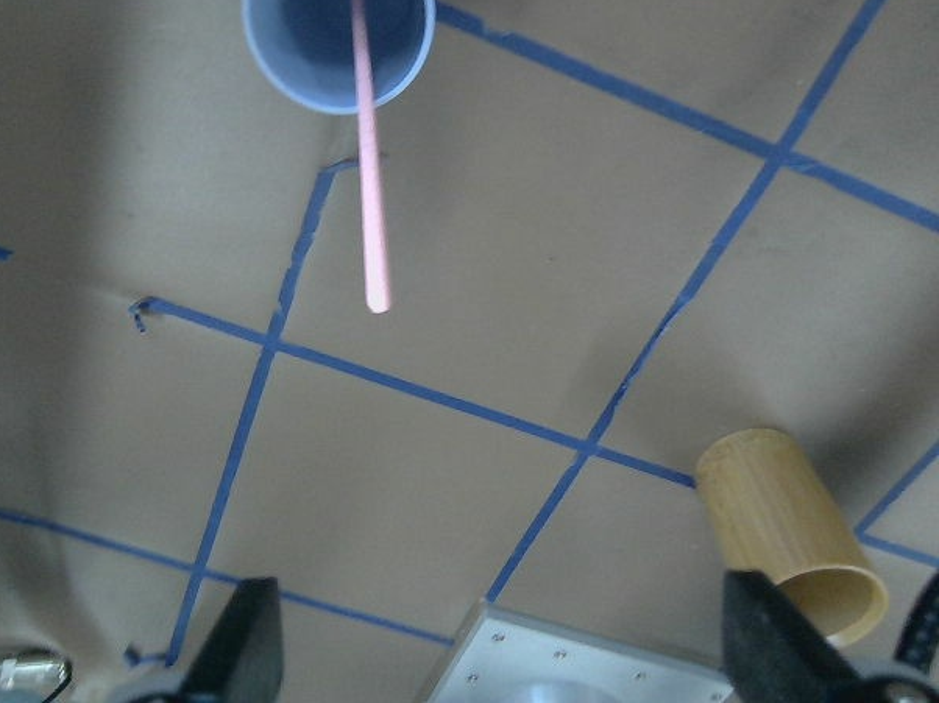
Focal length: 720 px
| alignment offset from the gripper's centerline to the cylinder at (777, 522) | 20 cm to the right, 9 cm down |
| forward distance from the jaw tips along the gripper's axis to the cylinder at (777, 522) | 28 cm |
